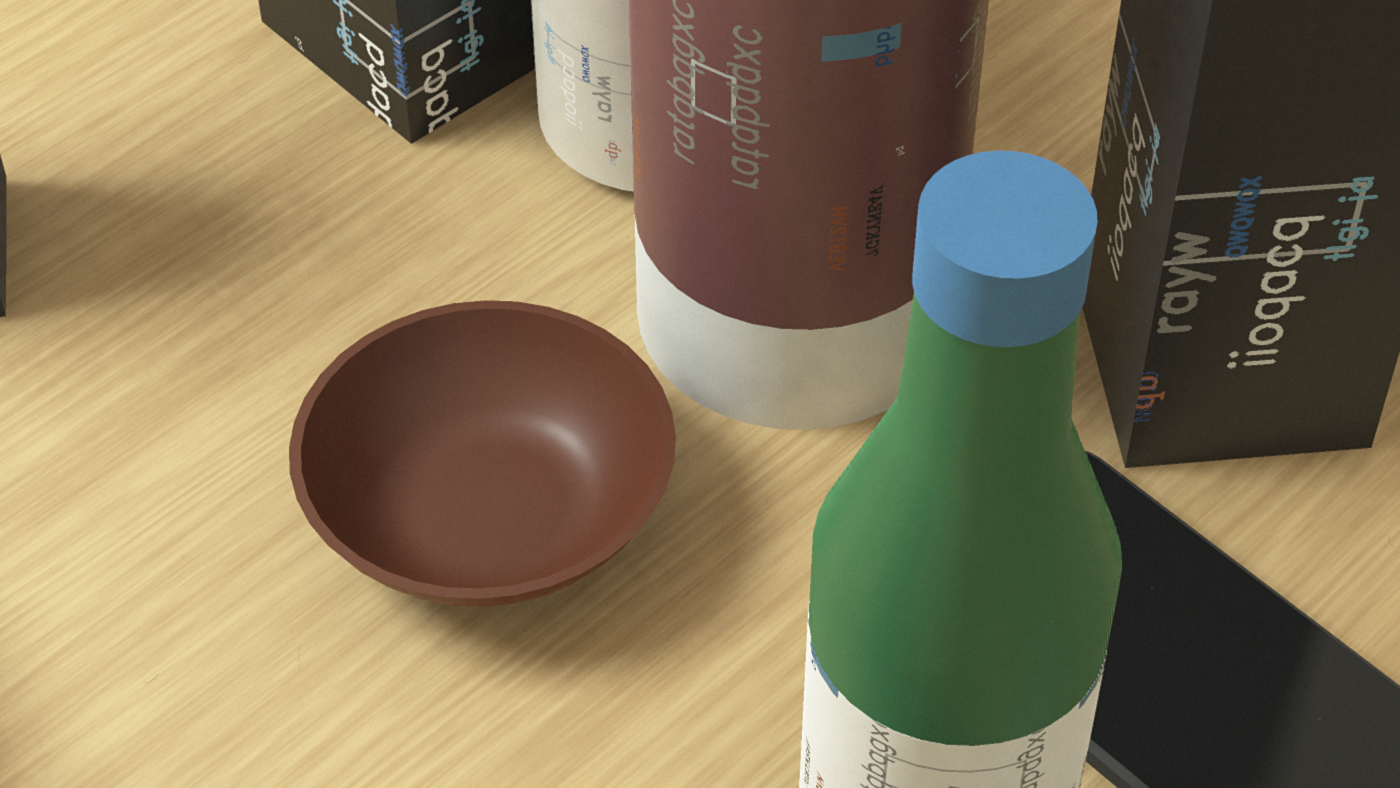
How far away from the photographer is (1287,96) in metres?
0.62

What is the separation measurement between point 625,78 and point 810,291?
97mm

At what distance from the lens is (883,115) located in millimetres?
646

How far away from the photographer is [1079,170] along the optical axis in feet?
2.60

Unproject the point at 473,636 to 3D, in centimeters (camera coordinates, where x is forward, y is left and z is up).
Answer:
(68.5, 5.7, -6.1)

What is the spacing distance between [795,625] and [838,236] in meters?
0.10

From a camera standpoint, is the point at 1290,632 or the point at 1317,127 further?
the point at 1290,632

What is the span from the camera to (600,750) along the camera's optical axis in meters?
0.66

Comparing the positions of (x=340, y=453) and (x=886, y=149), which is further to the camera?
(x=340, y=453)

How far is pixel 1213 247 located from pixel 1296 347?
1.88 inches

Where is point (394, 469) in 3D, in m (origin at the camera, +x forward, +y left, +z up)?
(0.714, 0.080, -0.020)

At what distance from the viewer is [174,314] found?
756 millimetres

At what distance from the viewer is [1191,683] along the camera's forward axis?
0.67m

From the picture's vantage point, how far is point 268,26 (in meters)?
0.83

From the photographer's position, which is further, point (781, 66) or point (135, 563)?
point (135, 563)

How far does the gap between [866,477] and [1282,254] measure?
195 millimetres

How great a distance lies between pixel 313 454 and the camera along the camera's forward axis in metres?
0.69
